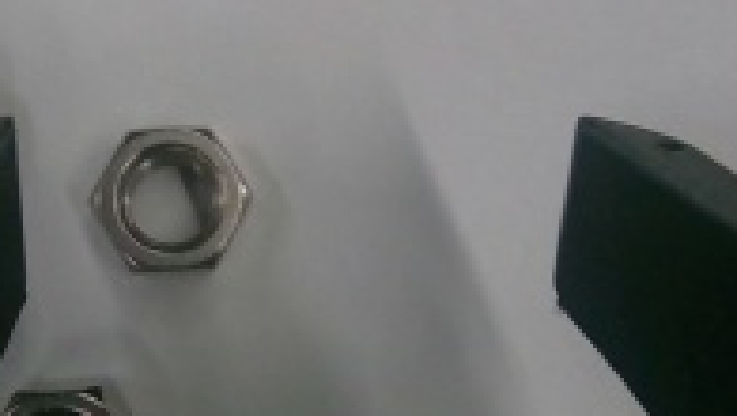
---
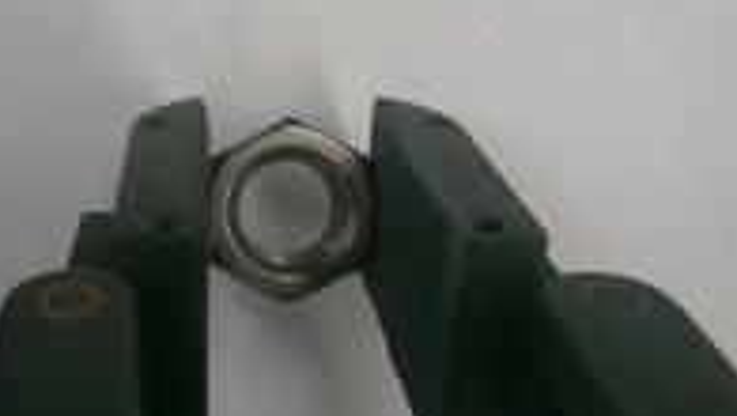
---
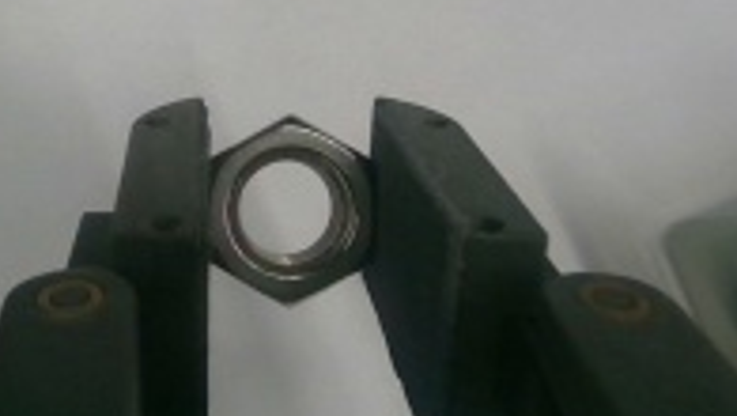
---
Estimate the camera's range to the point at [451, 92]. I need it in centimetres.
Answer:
16.3 centimetres.
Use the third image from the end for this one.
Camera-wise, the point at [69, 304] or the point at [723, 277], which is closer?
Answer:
The point at [723, 277].
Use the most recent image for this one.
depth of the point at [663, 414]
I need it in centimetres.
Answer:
6.4 centimetres.
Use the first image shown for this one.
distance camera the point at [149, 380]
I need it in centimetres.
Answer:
12.2 centimetres.
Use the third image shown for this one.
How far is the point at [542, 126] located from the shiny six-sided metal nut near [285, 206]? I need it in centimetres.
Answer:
5.2 centimetres.
